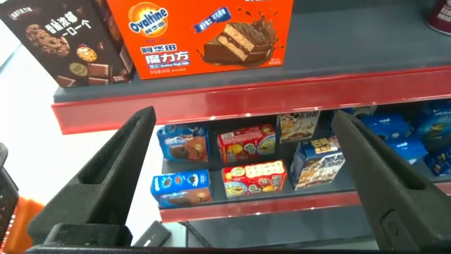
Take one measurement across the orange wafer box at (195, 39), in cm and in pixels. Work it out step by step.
Physical size ≈ 16.6 cm
Endpoints: (124, 39), (287, 39)
Apparent size = 287 - 124 = 163 px
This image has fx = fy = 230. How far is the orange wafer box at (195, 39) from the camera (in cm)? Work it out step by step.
Distance = focal length * physical size / apparent size = 230 * 16.6 / 163 = 23.4 cm
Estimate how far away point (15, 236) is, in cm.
31.6
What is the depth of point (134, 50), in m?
0.240
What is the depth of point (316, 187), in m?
0.585
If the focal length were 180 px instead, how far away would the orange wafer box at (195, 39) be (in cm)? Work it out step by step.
Distance = focal length * physical size / apparent size = 180 * 16.6 / 163 = 18.3 cm
